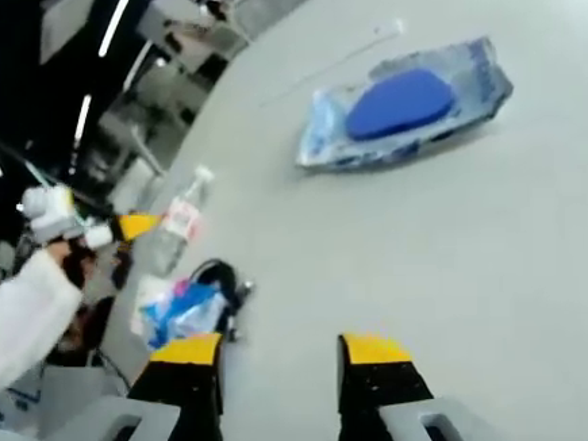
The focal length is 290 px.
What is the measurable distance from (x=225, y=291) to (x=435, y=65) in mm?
298

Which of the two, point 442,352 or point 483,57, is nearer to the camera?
point 442,352

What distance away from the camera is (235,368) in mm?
232

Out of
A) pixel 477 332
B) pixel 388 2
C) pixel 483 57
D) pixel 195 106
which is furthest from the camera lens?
pixel 195 106

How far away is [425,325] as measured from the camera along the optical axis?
14.6cm

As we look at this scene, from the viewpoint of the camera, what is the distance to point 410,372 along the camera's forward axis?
3.04 inches

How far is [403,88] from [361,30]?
0.752ft

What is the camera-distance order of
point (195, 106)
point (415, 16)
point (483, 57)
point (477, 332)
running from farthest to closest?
point (195, 106) > point (415, 16) > point (483, 57) > point (477, 332)

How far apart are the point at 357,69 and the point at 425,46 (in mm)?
98

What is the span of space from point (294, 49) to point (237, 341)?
0.579 metres

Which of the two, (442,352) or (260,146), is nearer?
(442,352)

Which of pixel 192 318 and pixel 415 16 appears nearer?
pixel 192 318

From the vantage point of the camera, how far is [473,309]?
0.426 ft

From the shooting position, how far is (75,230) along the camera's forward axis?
0.286 meters

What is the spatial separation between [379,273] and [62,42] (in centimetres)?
377.2

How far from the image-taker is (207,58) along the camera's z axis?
283.9cm

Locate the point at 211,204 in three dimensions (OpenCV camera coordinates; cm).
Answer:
(-12.9, -2.4, 43.7)

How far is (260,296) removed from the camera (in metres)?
0.258

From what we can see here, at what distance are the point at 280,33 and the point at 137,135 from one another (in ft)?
3.571

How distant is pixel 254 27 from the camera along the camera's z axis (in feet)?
3.160

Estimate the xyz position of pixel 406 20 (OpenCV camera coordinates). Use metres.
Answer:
(0.160, -0.269, 0.300)

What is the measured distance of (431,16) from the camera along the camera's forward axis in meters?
0.265

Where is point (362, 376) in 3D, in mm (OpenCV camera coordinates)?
(22, 49, 78)
